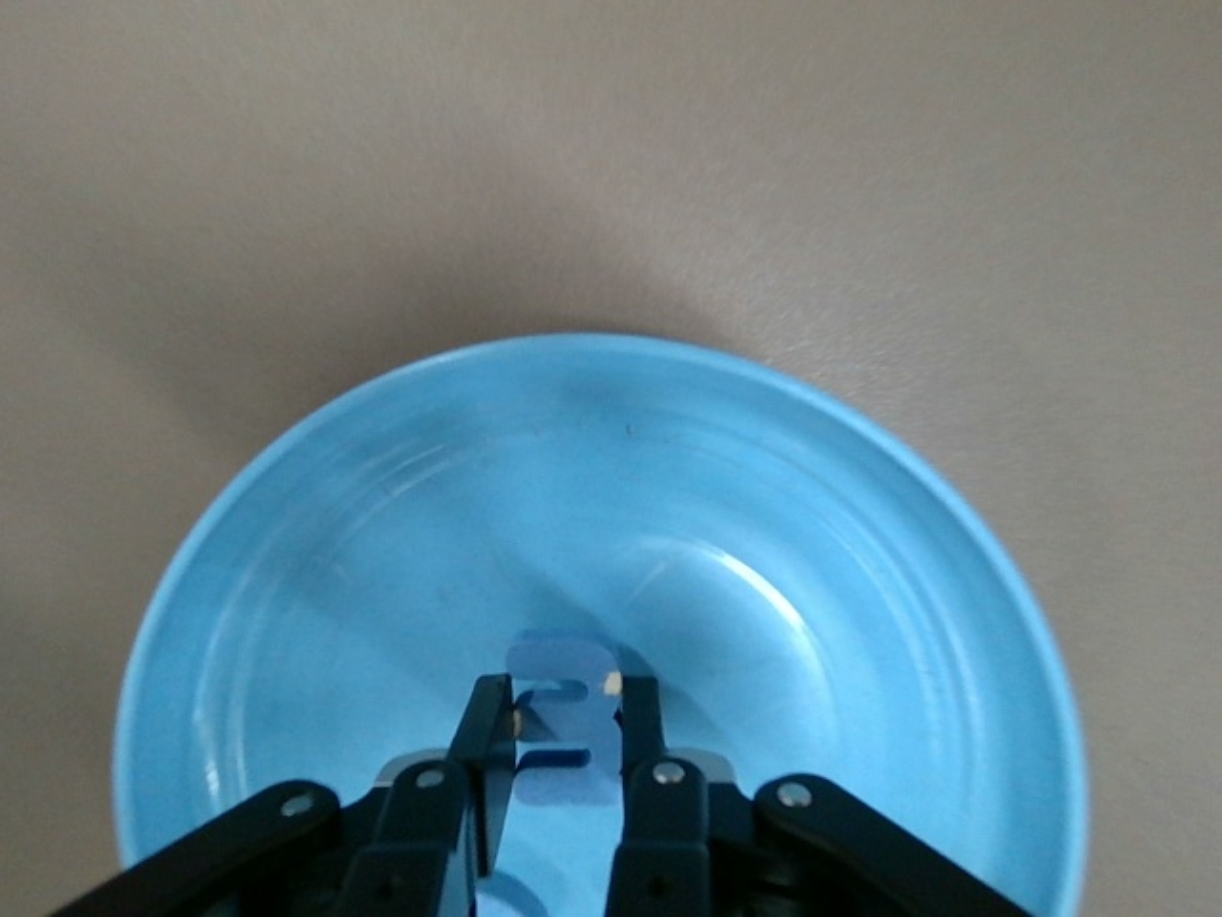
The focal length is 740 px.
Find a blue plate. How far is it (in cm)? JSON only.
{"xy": [669, 501], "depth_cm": 16.3}
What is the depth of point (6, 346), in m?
0.170
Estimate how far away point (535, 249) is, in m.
0.163
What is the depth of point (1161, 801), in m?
0.170
